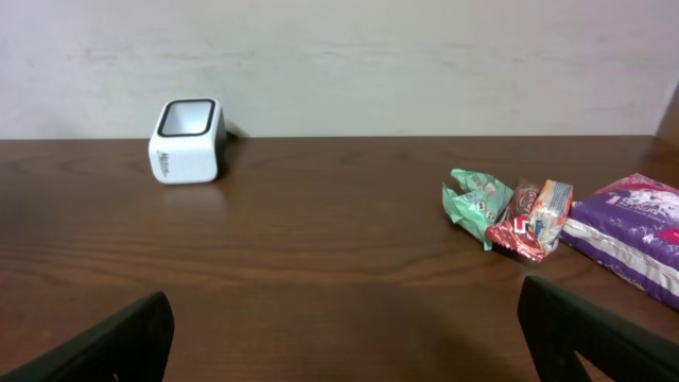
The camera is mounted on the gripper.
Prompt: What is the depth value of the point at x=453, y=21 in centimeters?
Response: 50.8

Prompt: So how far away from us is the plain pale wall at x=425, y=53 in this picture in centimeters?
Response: 53.3

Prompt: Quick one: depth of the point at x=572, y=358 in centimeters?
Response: 8.0

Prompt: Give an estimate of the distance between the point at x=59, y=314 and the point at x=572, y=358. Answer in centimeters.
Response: 36.8

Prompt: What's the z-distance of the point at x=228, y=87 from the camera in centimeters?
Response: 57.1

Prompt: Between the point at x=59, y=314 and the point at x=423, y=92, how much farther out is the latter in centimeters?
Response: 27.1

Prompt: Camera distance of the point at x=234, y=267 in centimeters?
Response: 33.9

